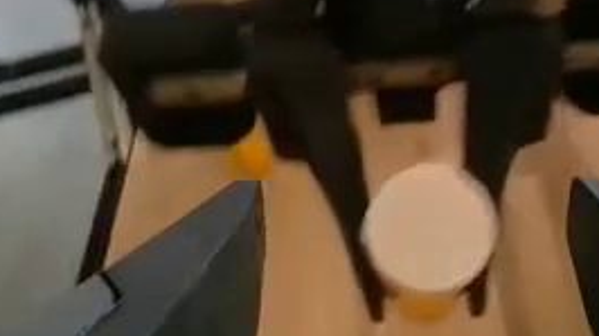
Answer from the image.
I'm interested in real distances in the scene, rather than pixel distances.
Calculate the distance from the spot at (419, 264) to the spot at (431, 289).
0.5cm.

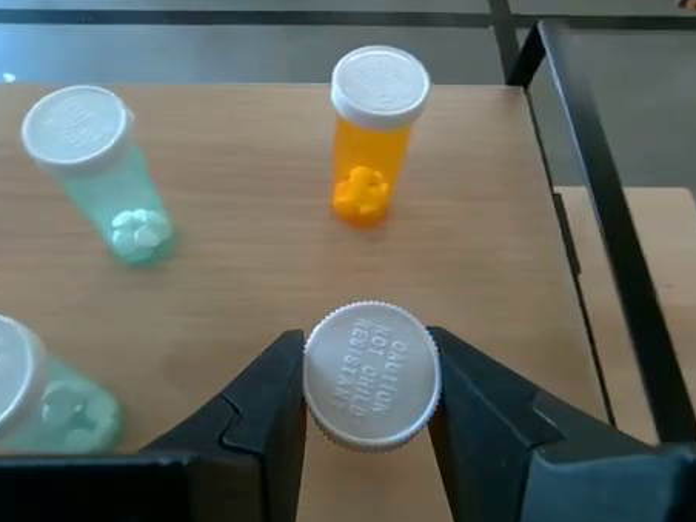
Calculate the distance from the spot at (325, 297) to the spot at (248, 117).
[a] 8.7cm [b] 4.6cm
a

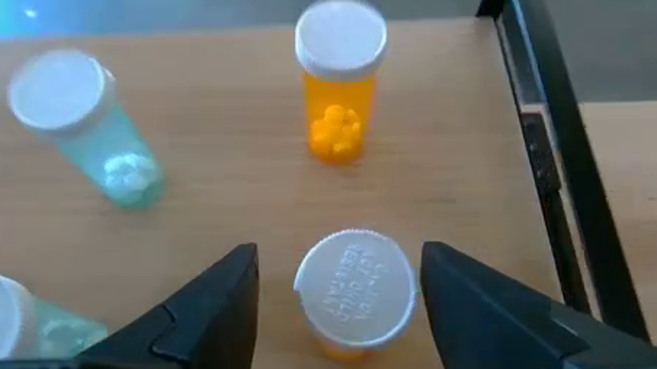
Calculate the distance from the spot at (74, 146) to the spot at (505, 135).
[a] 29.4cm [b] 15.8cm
b

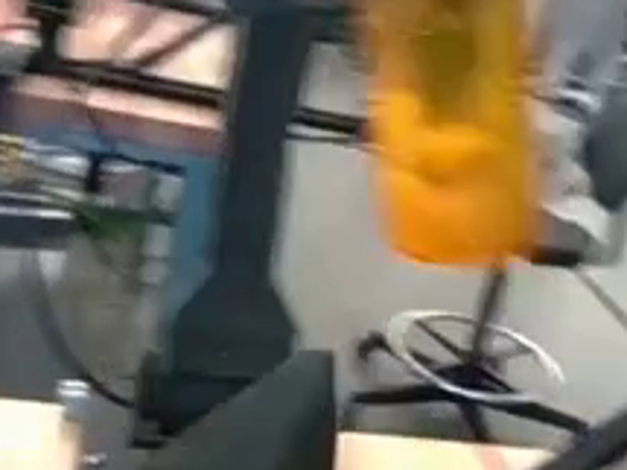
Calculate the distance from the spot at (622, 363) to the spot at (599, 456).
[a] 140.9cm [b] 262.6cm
b

